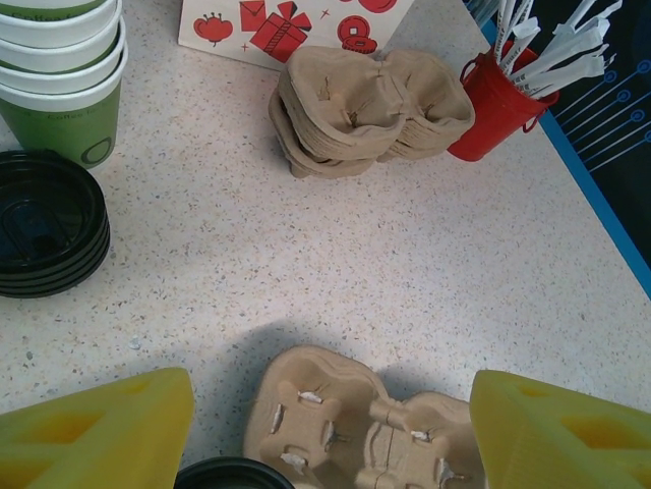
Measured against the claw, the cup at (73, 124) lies left.
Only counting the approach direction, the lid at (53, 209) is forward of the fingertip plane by 0.176 metres.
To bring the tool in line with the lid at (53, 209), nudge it left.
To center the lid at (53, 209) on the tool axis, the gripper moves 0.189 metres left and 0.027 metres down.
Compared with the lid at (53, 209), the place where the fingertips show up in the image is lower.
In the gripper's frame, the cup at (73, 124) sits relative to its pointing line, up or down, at 0.026 metres up.
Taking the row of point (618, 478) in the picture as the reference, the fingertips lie above it.
